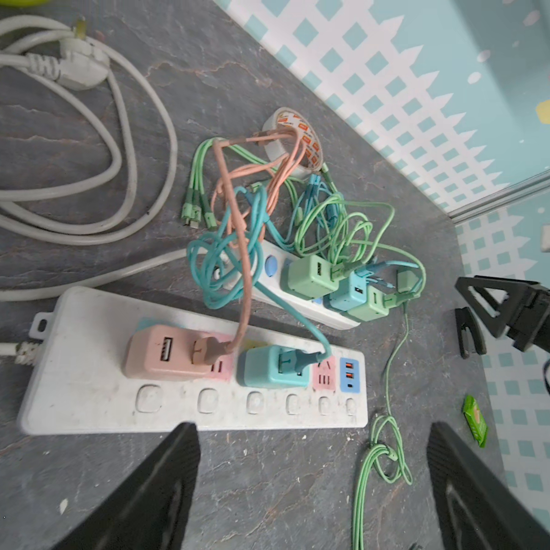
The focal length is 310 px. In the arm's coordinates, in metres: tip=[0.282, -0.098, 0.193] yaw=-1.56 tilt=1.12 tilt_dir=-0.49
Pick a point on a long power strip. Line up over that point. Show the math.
Long power strip: at (80, 398)
Spot straight below the gripper: (140, 432)
Offset right in the image ≈ -0.036 m
Offset up in the image ≈ 0.017 m
Image right, in the arm's axes = (cos(yaw), sin(yaw)) = (cos(-1.56), sin(-1.56)) = (0.011, -1.000)
Image up, in the arm's axes = (-sin(yaw), cos(yaw)) = (1.000, 0.011)
Move = offset right × image right + offset up × image up = -0.036 × (0.011, -1.000) + 0.017 × (1.000, 0.011) = (0.017, 0.036) m
New position = tip + move = (0.282, -0.098) + (0.017, 0.036) = (0.299, -0.062) m
Distance to move = √(0.017² + 0.036²) = 0.040 m
Lined up before moving (within 0.02 m)? 0.040 ≥ 0.02, so no
